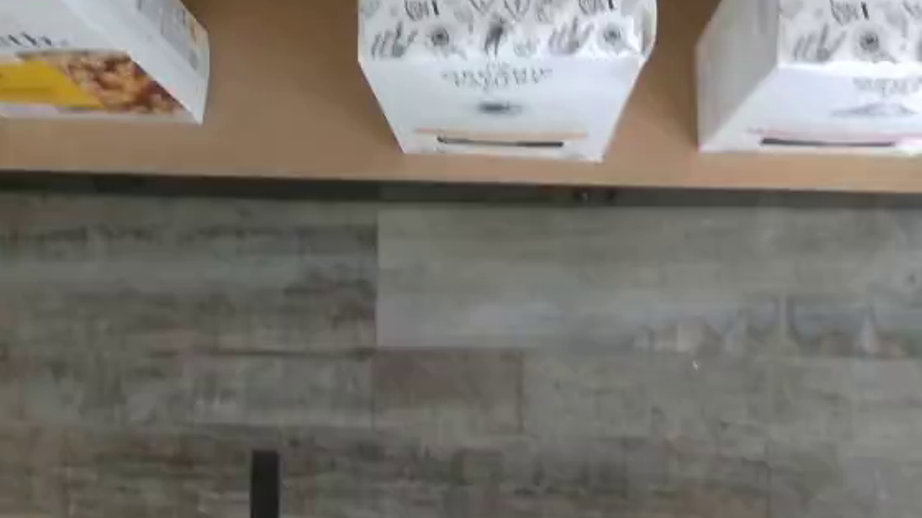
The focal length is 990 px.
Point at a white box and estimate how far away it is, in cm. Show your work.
Pixel: (505, 37)
Endpoints: (360, 38), (654, 40)
Span in pixels = sqrt((654 - 360)**2 + (40 - 38)**2) = 294 px
Actual span ~ 12.2 cm
Depth = focal length * actual span / span in pixels = 990 * 12.2 / 294 = 41.1 cm
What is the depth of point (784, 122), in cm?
49.4
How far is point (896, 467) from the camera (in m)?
0.609
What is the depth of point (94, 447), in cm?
66.6
